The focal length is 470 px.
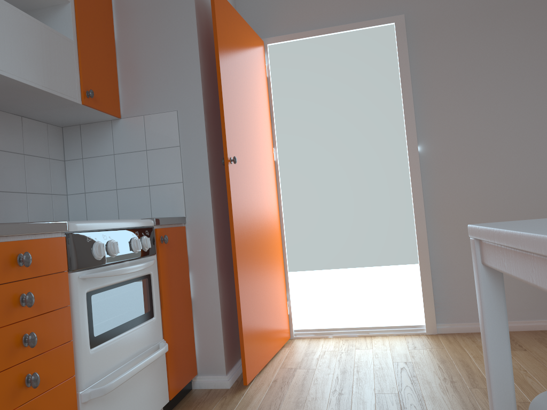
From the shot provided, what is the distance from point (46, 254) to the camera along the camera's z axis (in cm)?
135

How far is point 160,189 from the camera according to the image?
245cm

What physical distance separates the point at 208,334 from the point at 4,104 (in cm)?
142

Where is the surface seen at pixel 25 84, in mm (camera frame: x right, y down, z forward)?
(-901, -444, 1824)

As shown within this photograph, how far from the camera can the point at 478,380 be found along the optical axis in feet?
7.06

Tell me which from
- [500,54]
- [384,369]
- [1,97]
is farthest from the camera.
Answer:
[500,54]

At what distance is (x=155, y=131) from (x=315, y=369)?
4.95ft

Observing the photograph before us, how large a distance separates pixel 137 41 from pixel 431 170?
193 centimetres

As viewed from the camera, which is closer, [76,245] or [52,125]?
[76,245]

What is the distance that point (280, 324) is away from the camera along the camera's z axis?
2.96 meters

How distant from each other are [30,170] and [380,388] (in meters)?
1.95

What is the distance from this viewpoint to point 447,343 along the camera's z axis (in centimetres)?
276

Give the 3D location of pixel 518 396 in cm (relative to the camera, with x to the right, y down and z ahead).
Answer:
(106, 81, 193)

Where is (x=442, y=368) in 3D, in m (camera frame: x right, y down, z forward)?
(0.91, 0.84, 2.35)

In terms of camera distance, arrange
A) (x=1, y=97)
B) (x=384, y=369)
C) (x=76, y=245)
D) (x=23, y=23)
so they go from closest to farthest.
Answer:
1. (x=76, y=245)
2. (x=23, y=23)
3. (x=1, y=97)
4. (x=384, y=369)

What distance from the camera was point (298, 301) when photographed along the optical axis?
419 inches

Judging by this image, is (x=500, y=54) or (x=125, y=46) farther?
(x=500, y=54)

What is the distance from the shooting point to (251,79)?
2885mm

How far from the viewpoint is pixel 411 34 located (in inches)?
121

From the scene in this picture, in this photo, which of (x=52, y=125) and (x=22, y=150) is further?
(x=52, y=125)

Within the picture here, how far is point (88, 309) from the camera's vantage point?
5.01 feet

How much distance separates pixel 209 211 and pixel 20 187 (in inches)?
35.3

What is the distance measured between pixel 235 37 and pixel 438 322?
2144 millimetres
